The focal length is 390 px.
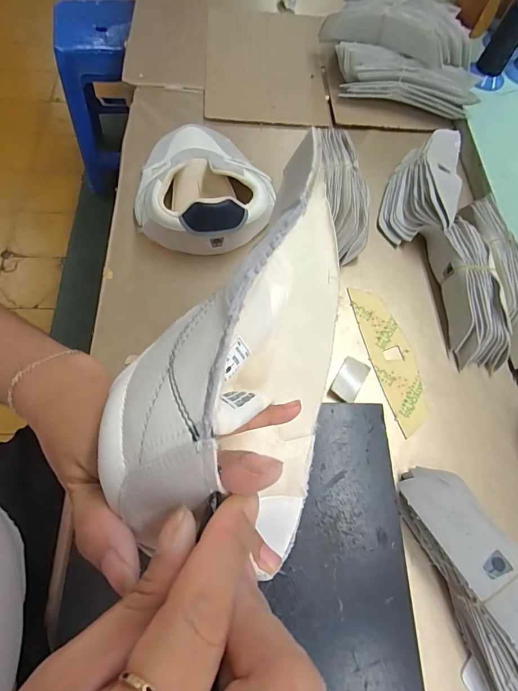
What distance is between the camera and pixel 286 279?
0.865ft

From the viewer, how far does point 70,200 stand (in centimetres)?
140.2

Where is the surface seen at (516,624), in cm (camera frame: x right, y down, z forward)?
(20.8, 22.5, 31.2)

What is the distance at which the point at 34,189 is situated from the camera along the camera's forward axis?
4.678ft

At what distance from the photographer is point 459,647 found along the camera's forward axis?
353 mm

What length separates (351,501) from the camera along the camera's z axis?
0.374 m

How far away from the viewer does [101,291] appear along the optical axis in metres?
0.476

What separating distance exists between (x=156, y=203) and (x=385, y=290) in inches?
12.01

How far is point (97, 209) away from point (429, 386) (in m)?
1.322

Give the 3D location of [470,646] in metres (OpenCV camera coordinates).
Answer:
(0.192, 0.272, 0.350)

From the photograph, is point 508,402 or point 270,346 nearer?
point 270,346

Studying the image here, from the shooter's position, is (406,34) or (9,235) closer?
(406,34)

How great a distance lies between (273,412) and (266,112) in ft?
1.838

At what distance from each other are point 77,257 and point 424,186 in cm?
115.9

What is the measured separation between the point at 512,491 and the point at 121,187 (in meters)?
0.612

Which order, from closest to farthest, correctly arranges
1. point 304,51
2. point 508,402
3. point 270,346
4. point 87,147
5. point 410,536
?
point 270,346, point 410,536, point 508,402, point 304,51, point 87,147

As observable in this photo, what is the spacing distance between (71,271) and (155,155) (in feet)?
2.885

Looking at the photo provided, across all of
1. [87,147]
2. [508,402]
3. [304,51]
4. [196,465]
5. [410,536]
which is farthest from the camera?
[87,147]

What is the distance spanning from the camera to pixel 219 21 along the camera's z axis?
67.8 centimetres

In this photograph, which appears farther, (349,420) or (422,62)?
(422,62)

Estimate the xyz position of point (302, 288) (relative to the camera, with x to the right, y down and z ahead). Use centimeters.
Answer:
(3.2, -4.2, 28.3)

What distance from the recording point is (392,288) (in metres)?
0.503

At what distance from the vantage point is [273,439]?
283 millimetres
